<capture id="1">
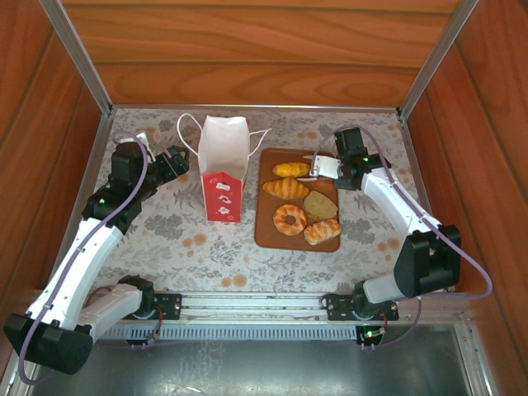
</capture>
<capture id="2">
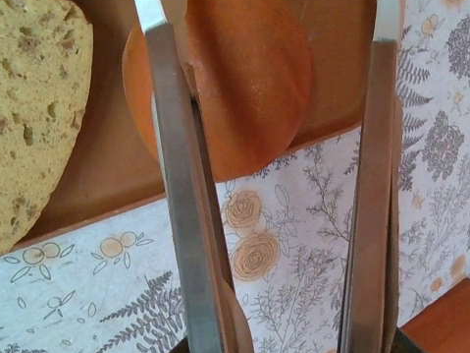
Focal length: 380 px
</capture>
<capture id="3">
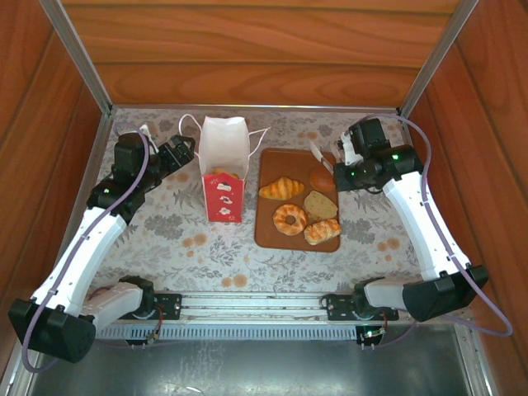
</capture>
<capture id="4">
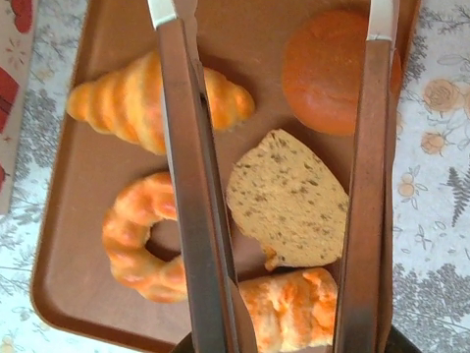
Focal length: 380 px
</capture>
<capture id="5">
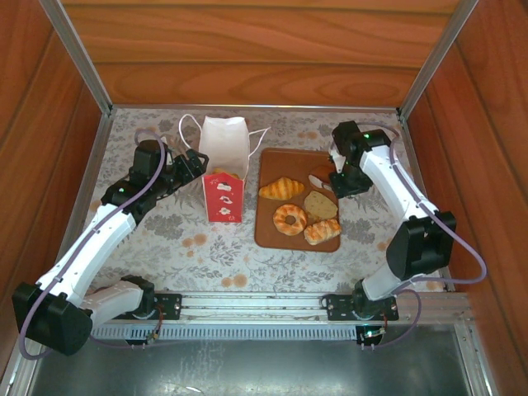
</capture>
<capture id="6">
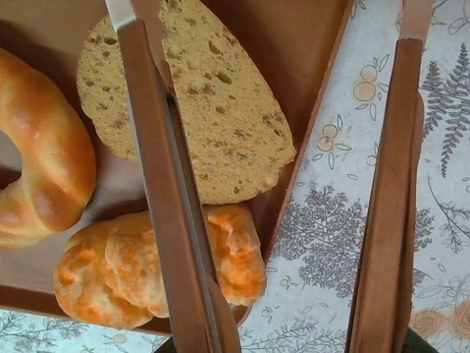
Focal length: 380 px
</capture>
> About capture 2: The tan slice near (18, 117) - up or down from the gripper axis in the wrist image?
up
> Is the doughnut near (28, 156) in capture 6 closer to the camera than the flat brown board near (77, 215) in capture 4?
yes
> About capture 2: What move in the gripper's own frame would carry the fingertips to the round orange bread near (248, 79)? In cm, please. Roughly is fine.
2 centimetres left / 5 centimetres up / 9 centimetres forward
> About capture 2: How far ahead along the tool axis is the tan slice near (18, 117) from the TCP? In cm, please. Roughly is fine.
about 7 centimetres
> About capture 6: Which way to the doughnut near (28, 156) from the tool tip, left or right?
left
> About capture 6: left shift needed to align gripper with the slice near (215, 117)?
yes
